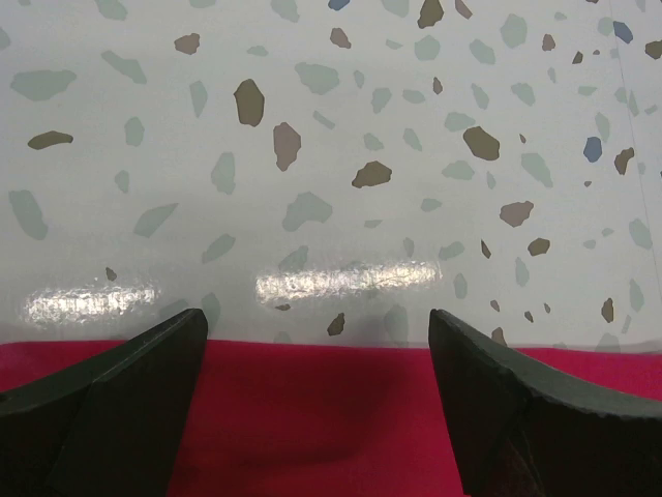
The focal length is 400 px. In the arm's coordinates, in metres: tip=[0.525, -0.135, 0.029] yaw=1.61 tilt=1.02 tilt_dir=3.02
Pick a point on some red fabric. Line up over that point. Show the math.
Red fabric: at (291, 419)
Going straight down, the gripper lands at: (307, 318)
Offset right in the image ≈ -0.007 m
Offset up in the image ≈ -0.039 m
Image right, in the arm's axes = (cos(yaw), sin(yaw)) = (cos(1.61), sin(1.61)) = (-0.039, 0.999)
Image up, in the arm's axes = (-sin(yaw), cos(yaw)) = (-0.999, -0.039)
Move = offset right · image right + offset up · image up = -0.007 · (-0.039, 0.999) + (-0.039) · (-0.999, -0.039) = (0.039, -0.005) m
Target = tip + move = (0.525, -0.135) + (0.039, -0.005) = (0.564, -0.140) m
Length of the move = √(0.039² + (-0.005)²) = 0.039 m
Lined up already (within 0.02 m)? 0.039 ≥ 0.02, so no
